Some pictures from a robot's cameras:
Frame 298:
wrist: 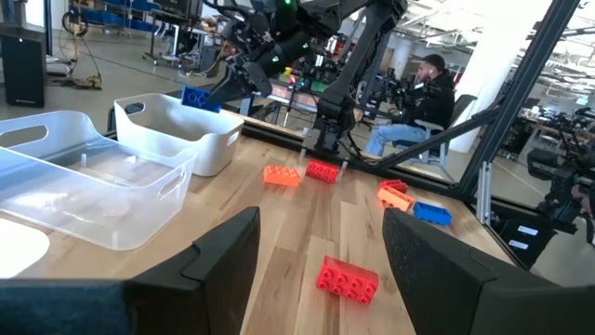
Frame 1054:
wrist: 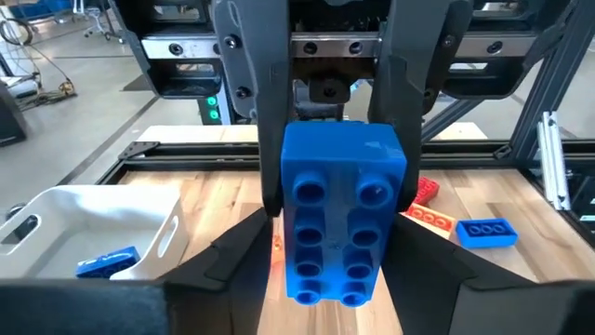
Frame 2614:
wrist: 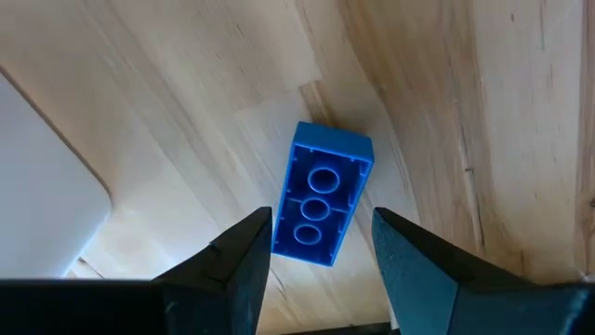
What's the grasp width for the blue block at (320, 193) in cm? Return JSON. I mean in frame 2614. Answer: {"estimate_cm": 3.2}
